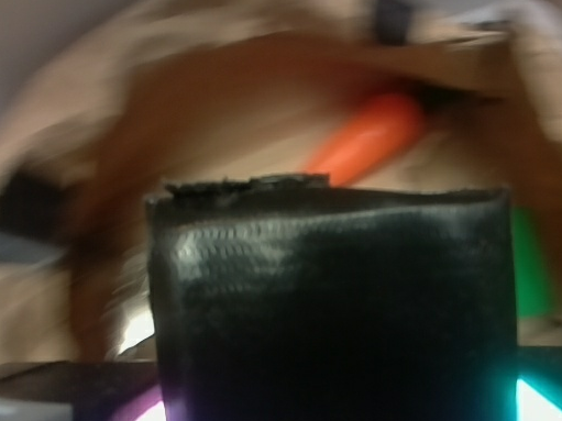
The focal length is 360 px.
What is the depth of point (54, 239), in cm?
12.3
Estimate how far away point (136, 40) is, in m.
0.12
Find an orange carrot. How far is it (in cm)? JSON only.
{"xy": [364, 141], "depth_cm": 19.1}
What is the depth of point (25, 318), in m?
0.12
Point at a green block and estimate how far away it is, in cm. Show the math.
Location: (531, 273)
Opposite edges: (529, 216), (535, 317)
Size in pixels = √((535 - 529)² + (317 - 216)²) = 101 px
Real size ≈ 5.7 cm
Depth = focal length × real size / size in pixels = 360 × 5.7 / 101 = 20.3 cm
